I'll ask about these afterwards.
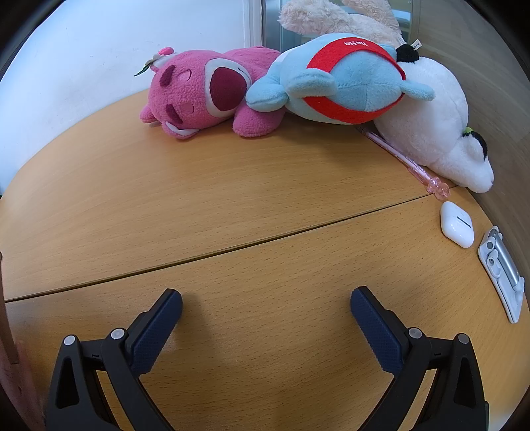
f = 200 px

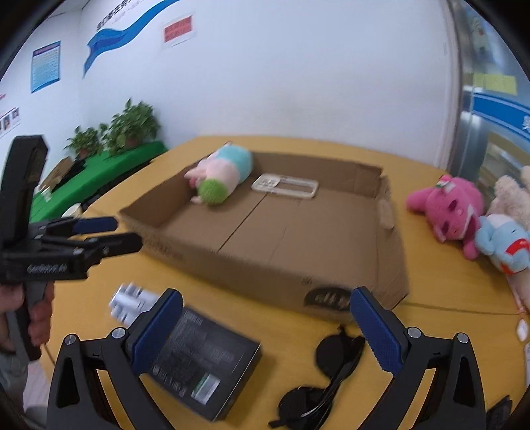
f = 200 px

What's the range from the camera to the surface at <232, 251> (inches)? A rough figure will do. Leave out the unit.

13

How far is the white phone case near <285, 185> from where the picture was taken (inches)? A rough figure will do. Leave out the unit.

19

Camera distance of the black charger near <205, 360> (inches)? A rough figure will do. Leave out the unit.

7

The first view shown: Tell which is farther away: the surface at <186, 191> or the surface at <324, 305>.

surface at <186, 191>

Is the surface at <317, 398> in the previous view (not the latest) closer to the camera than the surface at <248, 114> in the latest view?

yes

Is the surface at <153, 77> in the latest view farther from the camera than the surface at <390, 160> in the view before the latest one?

yes

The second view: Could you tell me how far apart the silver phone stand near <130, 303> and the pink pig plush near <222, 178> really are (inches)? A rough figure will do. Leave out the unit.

12

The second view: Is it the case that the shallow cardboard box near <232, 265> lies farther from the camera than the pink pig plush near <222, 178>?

no

